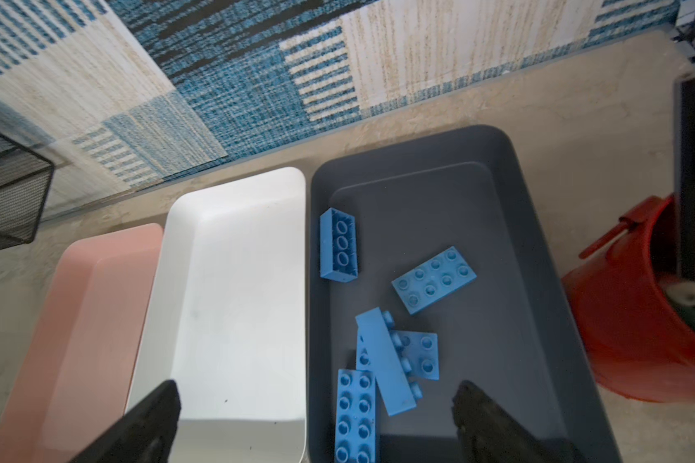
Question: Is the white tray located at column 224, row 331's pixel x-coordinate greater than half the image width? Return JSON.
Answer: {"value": "no"}

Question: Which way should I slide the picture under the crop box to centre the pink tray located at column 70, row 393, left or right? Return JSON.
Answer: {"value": "right"}

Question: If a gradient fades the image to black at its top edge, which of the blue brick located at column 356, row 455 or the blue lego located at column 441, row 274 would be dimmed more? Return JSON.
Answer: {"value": "the blue lego"}

